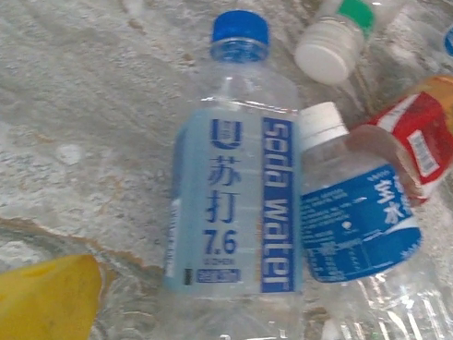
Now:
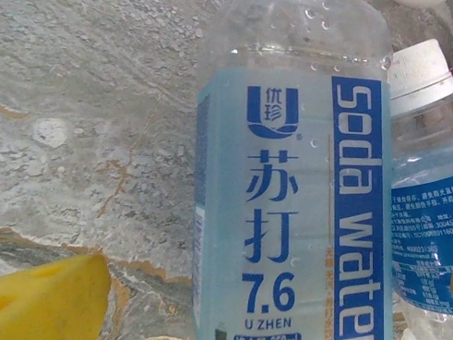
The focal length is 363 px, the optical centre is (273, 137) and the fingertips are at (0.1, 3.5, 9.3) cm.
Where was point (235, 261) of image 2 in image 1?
[199, 222]
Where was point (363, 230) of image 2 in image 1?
[280, 209]
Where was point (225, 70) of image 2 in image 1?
[197, 110]
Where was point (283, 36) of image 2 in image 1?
[233, 92]
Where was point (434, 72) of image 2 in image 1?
[330, 121]
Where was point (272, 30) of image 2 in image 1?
[227, 89]
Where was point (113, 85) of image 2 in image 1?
[115, 125]
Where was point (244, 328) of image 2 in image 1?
[203, 264]
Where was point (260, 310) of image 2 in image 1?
[214, 252]
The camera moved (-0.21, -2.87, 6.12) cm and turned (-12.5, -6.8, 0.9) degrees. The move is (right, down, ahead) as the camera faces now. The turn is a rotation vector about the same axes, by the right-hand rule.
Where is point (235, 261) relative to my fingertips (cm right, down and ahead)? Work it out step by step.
Same point in image 1: (199, 222)
Lens distortion: small
With the camera's turn undone = (199, 222) rotated by (12.5, 6.8, -0.9) degrees = (245, 141)
Shift in y = 141 - 261 = -120 px
Pixels from centre = 141 - 137 = 4 px
Depth = (focal length * move down - pixels from centre * move ahead) / shift = (363 * (-2.87) - 4 * 6.12) / (-120) = (-1041.81 - 24.48) / (-120) = -1066.29 / (-120) = 8.9 cm
Right of the camera = (x - centre x) * depth / focal length = (235 - 273) * 8.9 / 363 = -0.9 cm
Down from the camera = (y - centre y) * depth / focal length = (261 - 137) * 8.9 / 363 = 3.0 cm
Offset = (right, down, depth) - fingertips = (-0.9, 3.0, 8.9) - (0.1, 3.5, 9.3) = (-1.0, -0.5, -0.4) cm
If I closed now, would that point be between the fingertips? yes
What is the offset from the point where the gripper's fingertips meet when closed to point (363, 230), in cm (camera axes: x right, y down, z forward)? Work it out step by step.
Same point in image 1: (280, 209)
Lens distortion: small
With the camera's turn undone = (280, 209) rotated by (12.5, 6.8, -0.9) degrees = (324, 129)
Shift in y = 129 - 230 = -101 px
Pixels from centre = 129 - 137 = -8 px
Depth = (focal length * move down - pixels from centre * move ahead) / shift = (363 * (-2.87) - (-8) * 6.12) / (-101) = (-1041.81 - (-48.96)) / (-101) = -992.85 / (-101) = 9.8 cm
Right of the camera = (x - centre x) * depth / focal length = (363 - 273) * 9.8 / 363 = 2.4 cm
Down from the camera = (y - centre y) * depth / focal length = (230 - 137) * 9.8 / 363 = 2.5 cm
Offset = (right, down, depth) - fingertips = (2.4, 2.5, 9.8) - (0.1, 3.5, 9.3) = (2.3, -1.0, 0.5) cm
If I closed now, would that point be between the fingertips? maybe
